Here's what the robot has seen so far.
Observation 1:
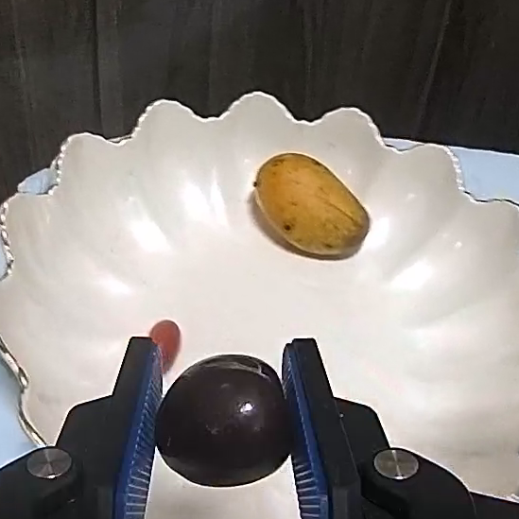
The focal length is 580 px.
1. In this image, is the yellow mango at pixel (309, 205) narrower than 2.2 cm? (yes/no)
No.
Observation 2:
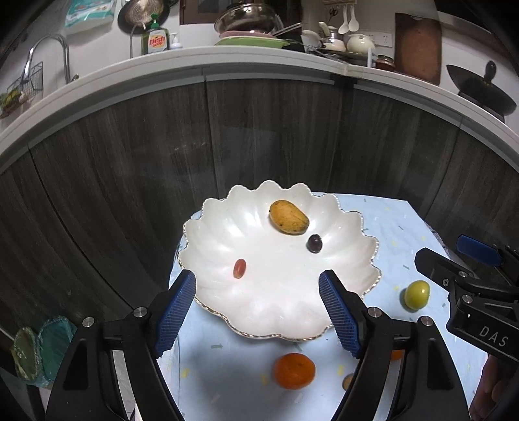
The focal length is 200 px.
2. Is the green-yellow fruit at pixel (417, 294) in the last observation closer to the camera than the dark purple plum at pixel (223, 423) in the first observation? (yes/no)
No.
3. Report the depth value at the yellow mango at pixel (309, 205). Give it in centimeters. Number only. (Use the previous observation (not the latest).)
33.3
